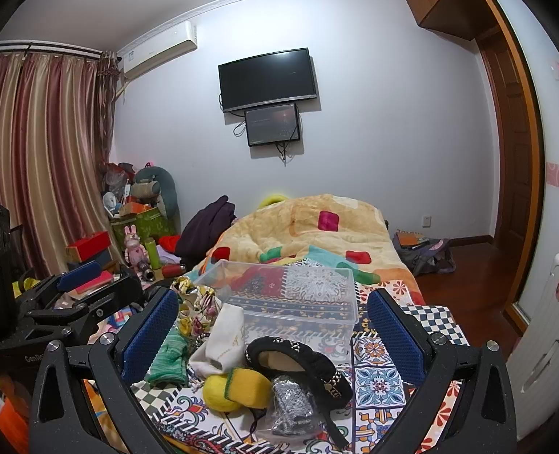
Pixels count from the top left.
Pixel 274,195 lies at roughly 179.1 centimetres from the camera.
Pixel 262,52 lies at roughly 141.5 centimetres from the camera.
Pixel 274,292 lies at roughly 44.8 centimetres from the camera.
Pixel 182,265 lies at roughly 105.1 centimetres from the camera.
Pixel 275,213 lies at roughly 98.3 centimetres from the camera.
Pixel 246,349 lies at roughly 21.4 centimetres from the camera.
